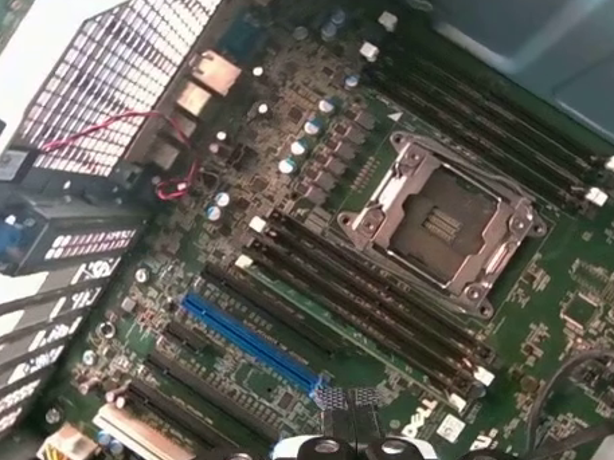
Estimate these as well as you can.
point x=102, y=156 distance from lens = 26.3 centimeters
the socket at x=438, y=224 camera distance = 30.1 centimeters
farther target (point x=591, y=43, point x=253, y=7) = Point x=253, y=7
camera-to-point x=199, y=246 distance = 31.6 centimeters
